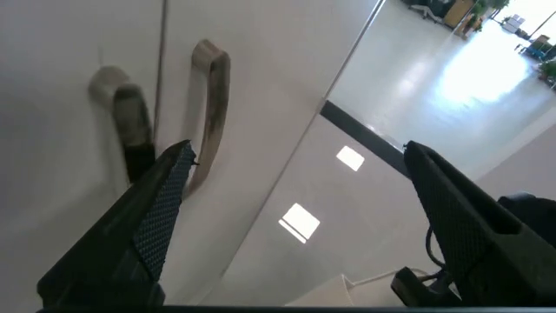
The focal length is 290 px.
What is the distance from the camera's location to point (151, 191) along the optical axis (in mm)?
93

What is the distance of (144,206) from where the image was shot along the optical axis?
3.43 inches

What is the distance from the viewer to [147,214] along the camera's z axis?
0.084m

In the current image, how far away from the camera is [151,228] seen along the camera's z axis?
0.288 ft

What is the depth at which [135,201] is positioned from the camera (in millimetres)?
89

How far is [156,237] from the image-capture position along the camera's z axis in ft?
0.301
